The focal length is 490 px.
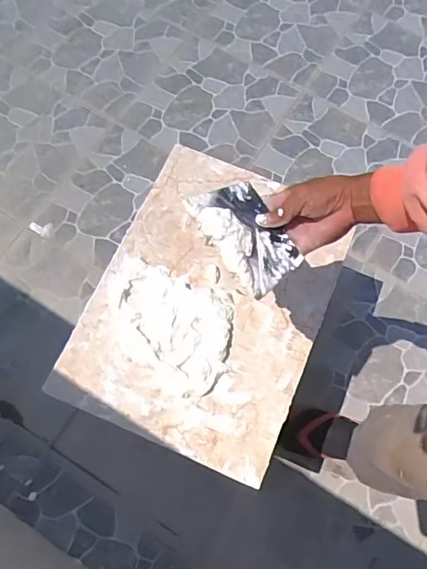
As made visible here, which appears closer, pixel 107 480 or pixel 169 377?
pixel 169 377

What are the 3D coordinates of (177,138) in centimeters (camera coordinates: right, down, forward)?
(-9.5, -38.3, 130.7)

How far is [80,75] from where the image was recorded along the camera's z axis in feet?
4.484

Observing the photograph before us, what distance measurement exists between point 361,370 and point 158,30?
1084mm

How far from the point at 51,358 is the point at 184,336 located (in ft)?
1.637

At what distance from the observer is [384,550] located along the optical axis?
3.229 ft

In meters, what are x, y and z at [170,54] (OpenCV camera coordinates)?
(-0.121, -0.646, 1.398)

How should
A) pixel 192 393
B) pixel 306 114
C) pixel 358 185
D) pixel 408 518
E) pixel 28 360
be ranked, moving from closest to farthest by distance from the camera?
pixel 358 185, pixel 192 393, pixel 408 518, pixel 28 360, pixel 306 114

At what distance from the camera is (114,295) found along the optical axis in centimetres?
79.5

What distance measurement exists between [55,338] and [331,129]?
0.897 meters

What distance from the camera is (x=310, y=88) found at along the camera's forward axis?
1.383 meters

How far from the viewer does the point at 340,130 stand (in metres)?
1.342

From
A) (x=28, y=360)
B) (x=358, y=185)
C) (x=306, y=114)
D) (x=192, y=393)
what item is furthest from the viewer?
(x=306, y=114)

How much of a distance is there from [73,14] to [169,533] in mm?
1378

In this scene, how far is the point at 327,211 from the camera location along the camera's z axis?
0.552 m

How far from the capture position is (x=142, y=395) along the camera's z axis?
750 mm

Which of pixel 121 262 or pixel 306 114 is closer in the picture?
pixel 121 262

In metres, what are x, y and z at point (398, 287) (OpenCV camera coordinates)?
(0.447, 0.008, 1.198)

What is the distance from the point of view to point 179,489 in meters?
1.037

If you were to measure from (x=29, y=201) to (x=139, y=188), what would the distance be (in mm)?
275

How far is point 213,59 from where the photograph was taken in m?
1.407

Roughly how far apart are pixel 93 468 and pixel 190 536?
0.806 feet

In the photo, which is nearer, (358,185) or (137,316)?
(358,185)
